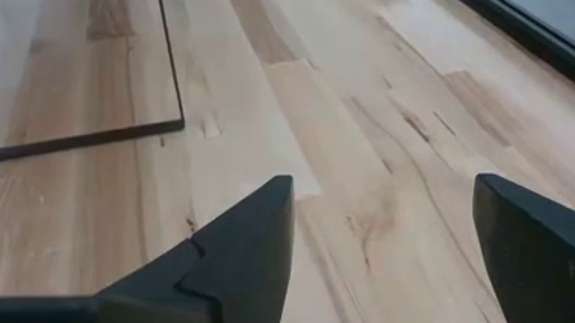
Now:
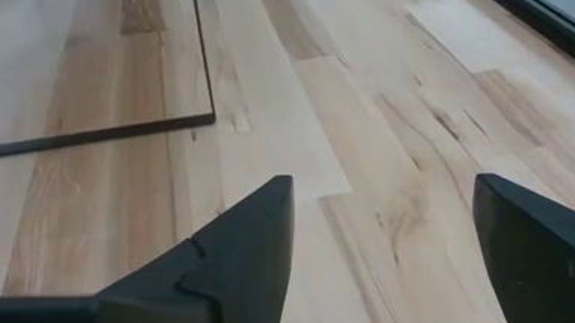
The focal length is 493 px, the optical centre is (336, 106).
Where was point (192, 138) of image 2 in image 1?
[161, 145]
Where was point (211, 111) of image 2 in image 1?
[179, 116]
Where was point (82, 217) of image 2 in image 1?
[46, 228]
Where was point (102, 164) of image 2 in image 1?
[67, 173]
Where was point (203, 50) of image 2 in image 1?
[172, 55]
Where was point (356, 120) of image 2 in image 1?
[327, 124]
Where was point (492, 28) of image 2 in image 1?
[461, 30]
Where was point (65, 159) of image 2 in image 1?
[29, 169]
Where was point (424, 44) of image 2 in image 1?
[394, 47]
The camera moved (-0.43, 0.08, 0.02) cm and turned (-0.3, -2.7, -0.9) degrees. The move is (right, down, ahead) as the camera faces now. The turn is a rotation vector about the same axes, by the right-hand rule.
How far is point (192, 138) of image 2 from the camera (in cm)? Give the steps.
Same point in image 1: (161, 145)
Lens distortion: small
With the camera's turn undone = (161, 145) rotated by (0.3, 2.7, 0.9) degrees = (186, 139)
Shift in x = 186 - 192 = -6 px, too small to triangulate
Estimated depth ~ 31.7 cm
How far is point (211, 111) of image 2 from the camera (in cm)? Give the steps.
Same point in image 1: (179, 116)
Lens distortion: small
With the camera's turn undone = (179, 116) rotated by (0.3, 2.7, 0.9) degrees = (204, 111)
Shift in x = 204 - 211 = -7 px, too small to triangulate
Estimated depth ~ 34.1 cm
